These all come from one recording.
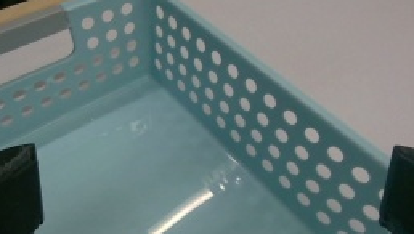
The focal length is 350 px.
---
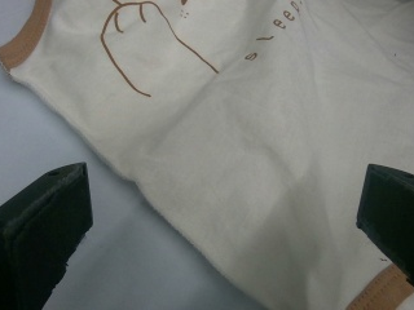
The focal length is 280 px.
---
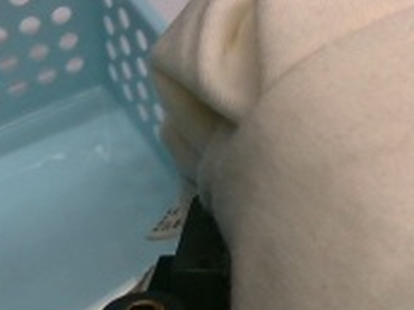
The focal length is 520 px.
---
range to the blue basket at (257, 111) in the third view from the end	21.4 centimetres
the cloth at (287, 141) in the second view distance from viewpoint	15.1 centimetres
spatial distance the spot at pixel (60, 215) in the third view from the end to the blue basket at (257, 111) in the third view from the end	14.2 centimetres
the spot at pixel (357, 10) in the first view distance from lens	40.0 centimetres
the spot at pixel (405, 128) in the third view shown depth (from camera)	7.0 centimetres
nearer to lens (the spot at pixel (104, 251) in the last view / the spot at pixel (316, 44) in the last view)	The spot at pixel (316, 44) in the last view
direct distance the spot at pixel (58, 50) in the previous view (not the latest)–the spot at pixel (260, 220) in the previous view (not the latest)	14.1 centimetres
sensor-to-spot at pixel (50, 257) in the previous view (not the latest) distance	6.4 centimetres
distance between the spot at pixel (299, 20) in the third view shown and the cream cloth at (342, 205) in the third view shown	3.0 centimetres
